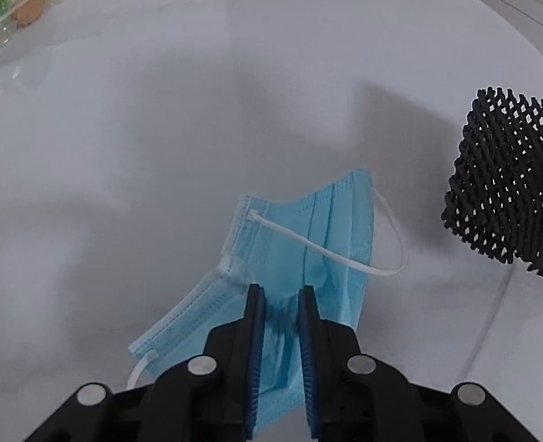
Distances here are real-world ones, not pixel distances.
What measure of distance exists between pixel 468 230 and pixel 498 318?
6.3 centimetres

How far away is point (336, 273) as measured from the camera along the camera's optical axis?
12.6 centimetres

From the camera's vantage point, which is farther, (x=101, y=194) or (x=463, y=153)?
(x=101, y=194)

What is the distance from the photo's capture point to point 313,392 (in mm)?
73

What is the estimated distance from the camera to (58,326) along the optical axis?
0.196 meters

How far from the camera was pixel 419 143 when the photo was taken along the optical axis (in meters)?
0.254

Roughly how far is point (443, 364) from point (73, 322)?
0.760ft

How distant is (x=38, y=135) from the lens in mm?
275

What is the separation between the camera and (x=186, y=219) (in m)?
0.229

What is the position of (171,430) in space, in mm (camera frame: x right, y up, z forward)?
(-19, -40, 57)

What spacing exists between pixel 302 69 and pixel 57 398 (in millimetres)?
320

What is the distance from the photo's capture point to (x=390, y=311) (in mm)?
197

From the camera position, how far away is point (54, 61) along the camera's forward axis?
1.088 ft

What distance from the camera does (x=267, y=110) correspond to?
0.893 ft

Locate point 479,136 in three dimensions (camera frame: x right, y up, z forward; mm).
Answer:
(143, 58, 208)

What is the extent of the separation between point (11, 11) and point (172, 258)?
1.603ft

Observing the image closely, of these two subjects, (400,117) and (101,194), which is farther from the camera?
(400,117)

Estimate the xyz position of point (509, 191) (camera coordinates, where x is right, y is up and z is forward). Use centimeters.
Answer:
(14.8, 1.8, 18.3)

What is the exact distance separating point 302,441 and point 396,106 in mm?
257

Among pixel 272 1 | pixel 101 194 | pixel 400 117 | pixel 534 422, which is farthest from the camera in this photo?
pixel 272 1

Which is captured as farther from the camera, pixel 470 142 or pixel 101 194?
pixel 101 194

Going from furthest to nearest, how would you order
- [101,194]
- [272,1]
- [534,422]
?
[272,1] > [101,194] > [534,422]

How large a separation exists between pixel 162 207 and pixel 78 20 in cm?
35.5
